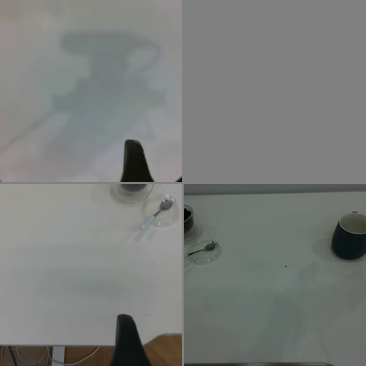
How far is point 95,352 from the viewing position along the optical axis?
1.557 m

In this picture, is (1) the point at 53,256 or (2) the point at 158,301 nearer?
(2) the point at 158,301

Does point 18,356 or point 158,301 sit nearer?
point 158,301

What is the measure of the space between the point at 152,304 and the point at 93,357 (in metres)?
1.166

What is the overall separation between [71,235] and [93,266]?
10.3cm

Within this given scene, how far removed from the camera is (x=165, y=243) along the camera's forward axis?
550 mm

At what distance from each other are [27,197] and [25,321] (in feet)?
1.108

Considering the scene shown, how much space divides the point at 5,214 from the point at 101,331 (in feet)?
1.267

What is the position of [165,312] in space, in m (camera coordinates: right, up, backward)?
(0.153, -0.077, -0.485)

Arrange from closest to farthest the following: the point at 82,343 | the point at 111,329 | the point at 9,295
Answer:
the point at 111,329 < the point at 82,343 < the point at 9,295

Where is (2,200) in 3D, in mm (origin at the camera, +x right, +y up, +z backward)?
(-236, 200, -625)

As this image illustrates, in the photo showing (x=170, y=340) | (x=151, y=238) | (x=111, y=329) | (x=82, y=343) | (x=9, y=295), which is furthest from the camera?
(x=170, y=340)

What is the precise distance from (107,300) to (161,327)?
12.1 centimetres

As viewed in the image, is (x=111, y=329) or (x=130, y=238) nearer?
(x=111, y=329)

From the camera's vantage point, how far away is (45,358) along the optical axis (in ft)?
5.258

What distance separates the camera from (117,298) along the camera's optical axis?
50.1 cm

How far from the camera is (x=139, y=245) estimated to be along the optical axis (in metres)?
0.550

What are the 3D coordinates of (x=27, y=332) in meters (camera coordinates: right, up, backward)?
(-0.130, -0.120, -0.477)

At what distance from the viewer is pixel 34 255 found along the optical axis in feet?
1.811

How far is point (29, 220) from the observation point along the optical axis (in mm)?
595

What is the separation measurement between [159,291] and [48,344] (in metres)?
0.257

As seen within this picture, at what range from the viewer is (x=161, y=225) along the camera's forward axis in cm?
57.0

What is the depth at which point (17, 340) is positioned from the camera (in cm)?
47.3
